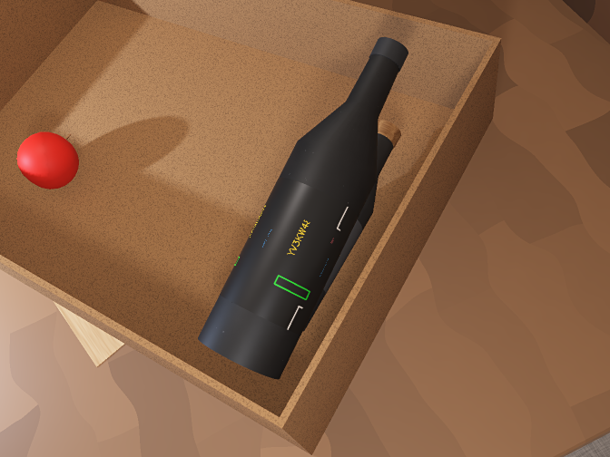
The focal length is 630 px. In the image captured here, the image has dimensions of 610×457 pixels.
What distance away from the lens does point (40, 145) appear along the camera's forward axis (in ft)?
2.327

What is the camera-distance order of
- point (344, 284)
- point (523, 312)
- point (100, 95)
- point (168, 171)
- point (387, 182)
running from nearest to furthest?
point (523, 312) → point (344, 284) → point (387, 182) → point (168, 171) → point (100, 95)

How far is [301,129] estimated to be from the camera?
73.4 cm

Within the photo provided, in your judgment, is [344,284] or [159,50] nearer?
[344,284]

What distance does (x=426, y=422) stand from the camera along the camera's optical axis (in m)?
0.558

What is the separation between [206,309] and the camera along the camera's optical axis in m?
0.647

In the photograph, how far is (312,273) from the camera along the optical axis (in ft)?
1.662

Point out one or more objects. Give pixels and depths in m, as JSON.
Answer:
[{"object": "bottle", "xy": [303, 227], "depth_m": 0.502}]

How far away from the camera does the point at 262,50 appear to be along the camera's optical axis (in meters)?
0.805

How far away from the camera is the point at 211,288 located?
0.657 m

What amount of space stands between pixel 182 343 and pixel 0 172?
1.176 ft

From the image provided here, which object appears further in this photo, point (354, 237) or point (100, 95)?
point (100, 95)

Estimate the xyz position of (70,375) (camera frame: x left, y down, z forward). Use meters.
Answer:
(0.240, 0.151, 0.645)

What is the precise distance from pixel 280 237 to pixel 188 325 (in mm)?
195

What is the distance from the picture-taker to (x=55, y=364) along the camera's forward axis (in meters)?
0.654

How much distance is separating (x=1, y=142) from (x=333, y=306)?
0.503m

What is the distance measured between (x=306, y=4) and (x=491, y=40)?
0.206 m

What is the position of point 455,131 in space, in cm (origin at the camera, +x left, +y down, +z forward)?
(-13.5, -8.7, 57.3)
